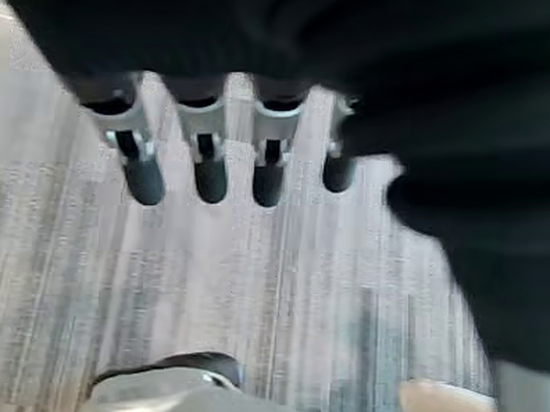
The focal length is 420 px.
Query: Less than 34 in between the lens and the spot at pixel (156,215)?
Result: Yes.
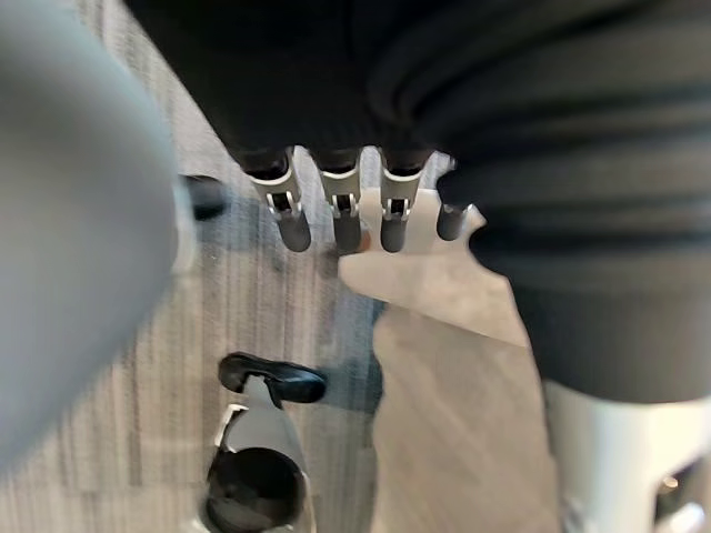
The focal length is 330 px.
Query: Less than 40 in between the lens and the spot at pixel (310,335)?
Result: Yes.
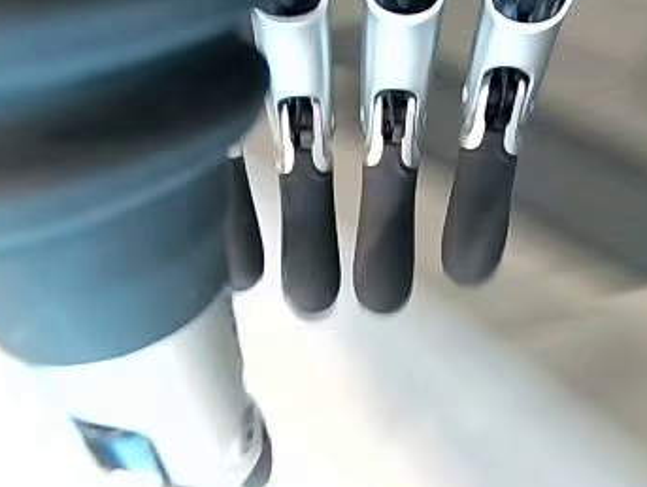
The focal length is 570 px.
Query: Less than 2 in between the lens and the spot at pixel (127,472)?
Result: No.
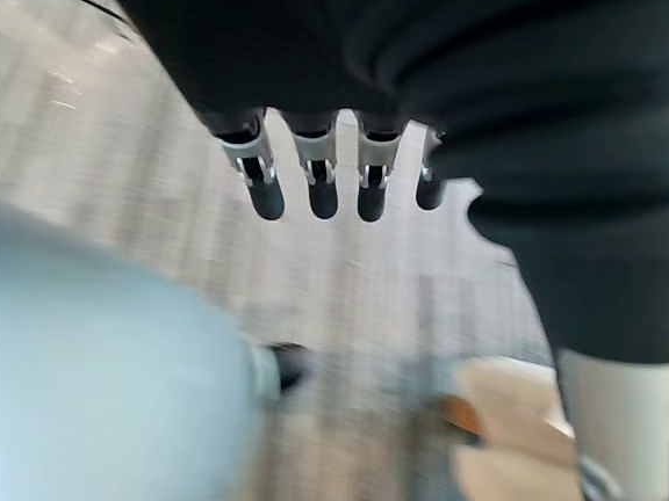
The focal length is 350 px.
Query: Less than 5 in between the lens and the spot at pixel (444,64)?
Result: Yes.
